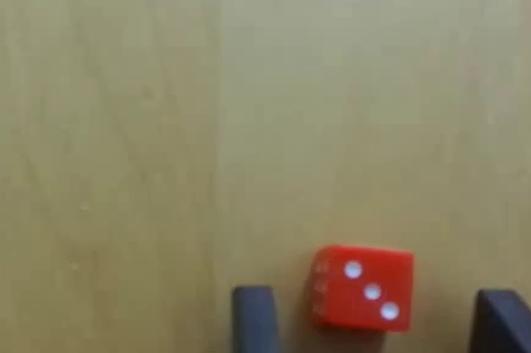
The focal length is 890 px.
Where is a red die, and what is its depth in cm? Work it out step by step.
Position in the image: (364, 287)
Opposite edges: (309, 284), (412, 293)
Apparent size = sqrt((412 - 309)^2 + (293 - 284)^2) = 103 px
Real size: about 1.9 cm
Distance from the camera = focal length * real size / apparent size = 890 * 1.9 / 103 = 16.4 cm
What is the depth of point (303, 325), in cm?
17.6
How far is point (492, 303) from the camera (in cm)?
15.9
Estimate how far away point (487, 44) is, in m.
0.182
